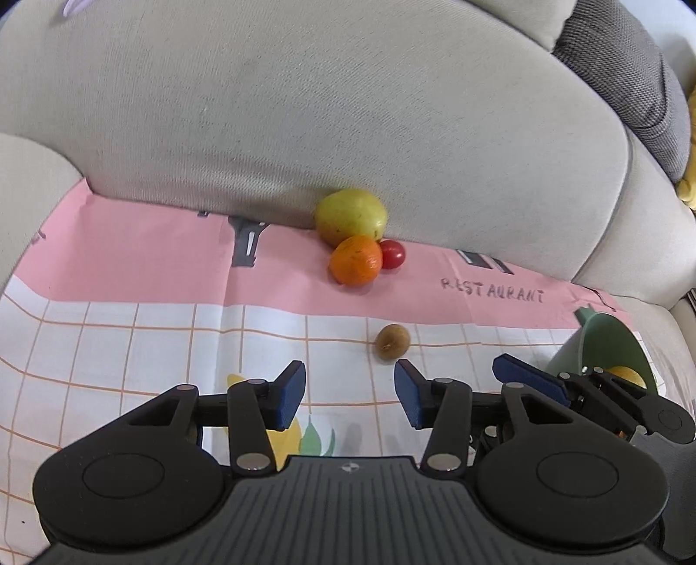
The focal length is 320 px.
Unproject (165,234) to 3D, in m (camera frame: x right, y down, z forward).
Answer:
(-0.169, -0.051, 0.261)

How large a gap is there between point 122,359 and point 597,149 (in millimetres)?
600

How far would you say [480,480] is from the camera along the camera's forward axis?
2.08 inches

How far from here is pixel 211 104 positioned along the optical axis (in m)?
0.241

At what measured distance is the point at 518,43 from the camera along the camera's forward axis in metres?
0.256

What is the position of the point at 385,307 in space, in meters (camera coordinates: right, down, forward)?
(0.031, 0.015, 0.282)

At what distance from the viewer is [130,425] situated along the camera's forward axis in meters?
0.063

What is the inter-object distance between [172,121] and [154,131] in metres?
0.022

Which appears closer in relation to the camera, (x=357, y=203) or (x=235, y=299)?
(x=235, y=299)

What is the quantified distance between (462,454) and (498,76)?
0.364 metres

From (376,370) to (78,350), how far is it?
23.3cm

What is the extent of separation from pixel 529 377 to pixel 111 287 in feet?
1.034

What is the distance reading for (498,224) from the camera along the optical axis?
1.237ft

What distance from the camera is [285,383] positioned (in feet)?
0.364

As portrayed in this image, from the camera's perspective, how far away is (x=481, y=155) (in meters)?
0.316

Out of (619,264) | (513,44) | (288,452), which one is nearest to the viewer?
(288,452)

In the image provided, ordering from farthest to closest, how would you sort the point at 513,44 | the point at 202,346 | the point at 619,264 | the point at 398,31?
the point at 619,264
the point at 513,44
the point at 398,31
the point at 202,346

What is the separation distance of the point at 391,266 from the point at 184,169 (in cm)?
22.5

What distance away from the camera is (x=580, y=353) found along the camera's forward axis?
212mm

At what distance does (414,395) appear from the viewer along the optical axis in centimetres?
11.0

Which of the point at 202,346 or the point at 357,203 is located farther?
the point at 357,203

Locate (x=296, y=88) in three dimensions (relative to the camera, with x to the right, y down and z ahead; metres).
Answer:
(-0.048, -0.180, 0.248)
